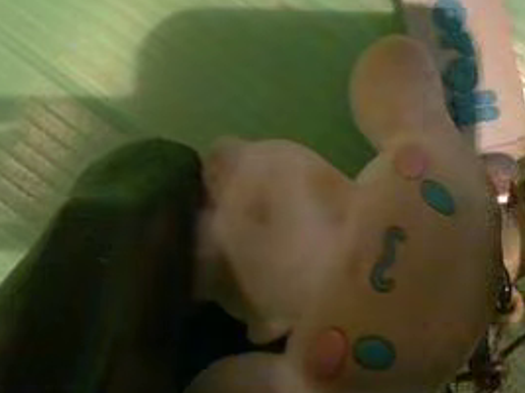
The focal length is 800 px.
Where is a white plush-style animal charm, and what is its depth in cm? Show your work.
Position in the image: (372, 268)
Endpoints: (202, 241), (503, 274)
Apparent size = √((503 − 202)² + (274 − 241)²) = 303 px
Actual size ≈ 3.4 cm
Depth = focal length × actual size ÷ apparent size = 800 × 3.4 ÷ 303 = 9.0 cm
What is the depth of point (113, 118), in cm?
12.2
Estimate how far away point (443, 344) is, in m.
0.09
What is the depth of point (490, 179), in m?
0.09
